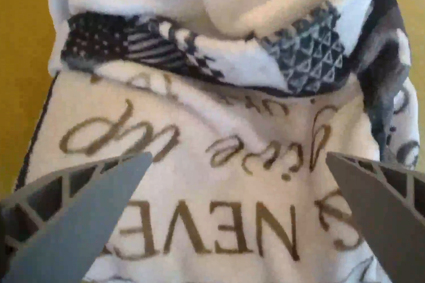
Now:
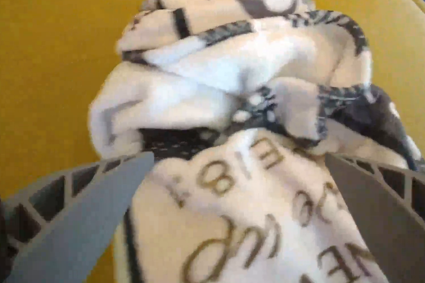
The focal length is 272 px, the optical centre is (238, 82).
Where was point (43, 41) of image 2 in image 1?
out of view
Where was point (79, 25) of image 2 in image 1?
out of view
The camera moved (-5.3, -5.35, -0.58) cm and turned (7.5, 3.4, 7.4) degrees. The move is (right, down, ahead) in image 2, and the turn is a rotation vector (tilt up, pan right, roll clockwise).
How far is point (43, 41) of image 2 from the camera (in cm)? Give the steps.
Match in image 1: out of view, so can't triangulate
Depth by eye ≈ 36.6 cm
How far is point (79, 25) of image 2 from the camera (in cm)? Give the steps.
Match in image 1: out of view, so can't triangulate
Depth by eye ≈ 39.9 cm
